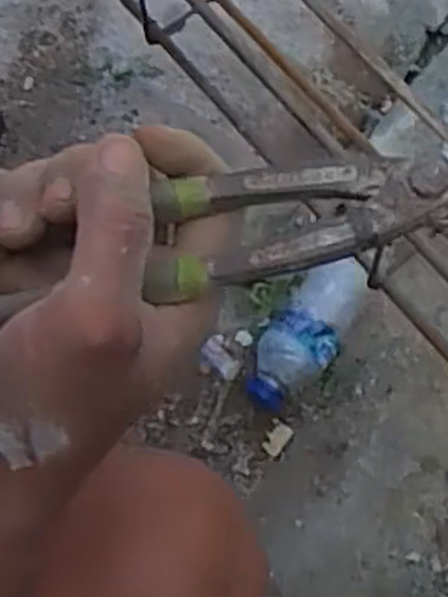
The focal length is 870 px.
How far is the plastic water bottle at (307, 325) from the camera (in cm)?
73.0
